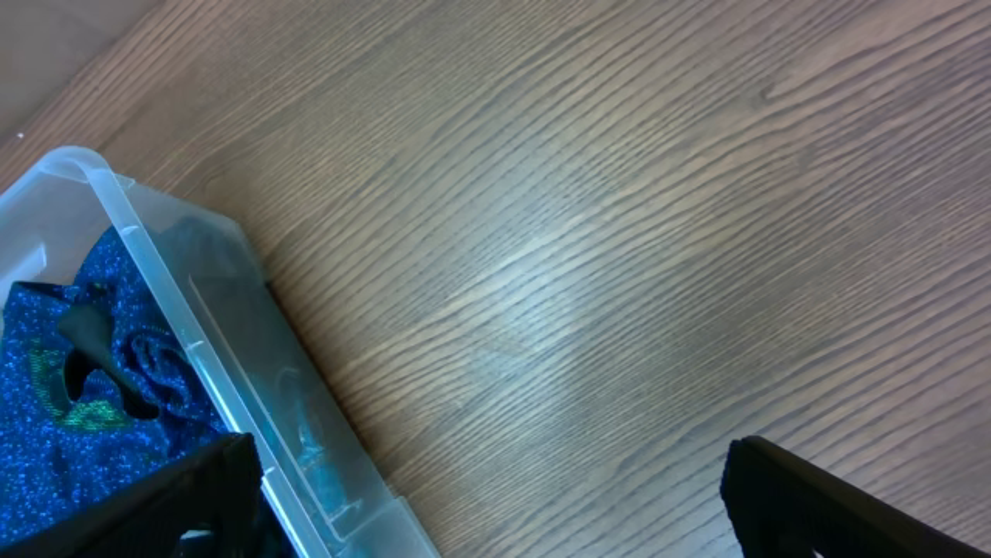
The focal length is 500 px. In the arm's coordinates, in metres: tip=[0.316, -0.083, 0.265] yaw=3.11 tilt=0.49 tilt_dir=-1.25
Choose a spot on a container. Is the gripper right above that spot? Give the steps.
Container: pixel (338, 510)
Going straight down, the gripper lands at: (562, 337)
Offset right in the picture ≈ -0.136 m
Offset up in the picture ≈ -0.104 m
Picture right, in the arm's axes = (cos(yaw), sin(yaw)) = (cos(3.11), sin(3.11)) = (-1.000, 0.032)
Picture up, in the arm's axes = (-sin(yaw), cos(yaw)) = (-0.032, -1.000)
Move = offset right × picture right + offset up × picture up = -0.136 × (-1.000, 0.032) + (-0.104) × (-0.032, -1.000) = (0.139, 0.100) m
Target = tip + move = (0.316, -0.083) + (0.139, 0.100) = (0.455, 0.017) m
Distance to move = √(0.139² + 0.100²) = 0.171 m
Lined up (within 0.02 m)? 0.171 ≥ 0.02, so no
